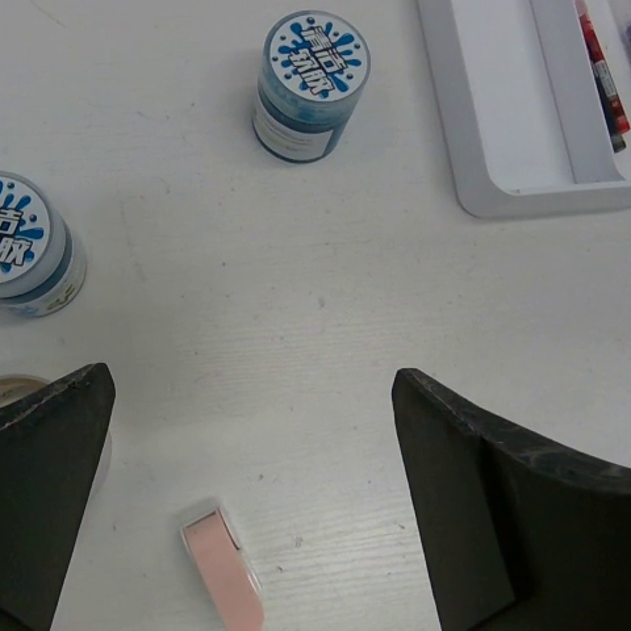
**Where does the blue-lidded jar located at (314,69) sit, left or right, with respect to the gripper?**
right

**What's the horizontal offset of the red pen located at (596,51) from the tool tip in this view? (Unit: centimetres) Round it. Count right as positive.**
+26

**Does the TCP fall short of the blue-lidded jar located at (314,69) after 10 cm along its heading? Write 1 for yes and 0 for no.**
1

